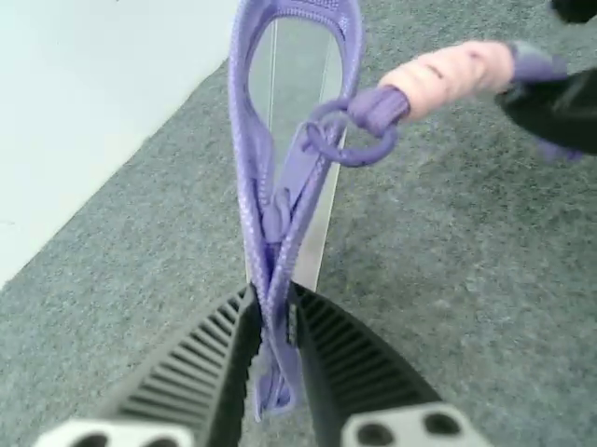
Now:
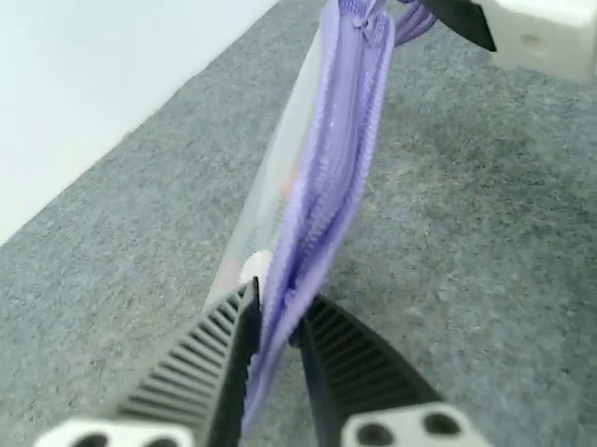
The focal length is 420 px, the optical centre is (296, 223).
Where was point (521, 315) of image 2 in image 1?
[553, 303]
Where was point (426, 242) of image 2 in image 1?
[451, 233]
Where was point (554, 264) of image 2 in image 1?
[585, 250]
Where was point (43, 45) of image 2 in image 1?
[60, 57]
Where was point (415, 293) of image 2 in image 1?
[442, 285]
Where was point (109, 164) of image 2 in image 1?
[132, 170]
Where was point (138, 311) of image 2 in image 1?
[169, 314]
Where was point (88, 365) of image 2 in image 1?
[125, 368]
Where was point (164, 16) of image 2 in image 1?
[175, 19]
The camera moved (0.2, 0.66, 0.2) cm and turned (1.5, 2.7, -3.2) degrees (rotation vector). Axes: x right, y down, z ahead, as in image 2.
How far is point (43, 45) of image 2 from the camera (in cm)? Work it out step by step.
In image 1: (60, 57)
Lens distortion: small
With the camera's turn undone = (60, 57) rotated by (-1.5, -2.7, 3.2) degrees = (46, 52)
Parallax in y = 52 - 45 = 7 px, too small to triangulate
Depth ≈ 40.0 cm
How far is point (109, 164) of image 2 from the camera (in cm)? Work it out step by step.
In image 1: (132, 170)
Lens distortion: small
With the camera's turn undone = (132, 170) rotated by (-1.5, -2.7, 3.2) degrees = (112, 170)
Parallax in y = 170 - 164 = 6 px, too small to triangulate
Depth ≈ 46.5 cm
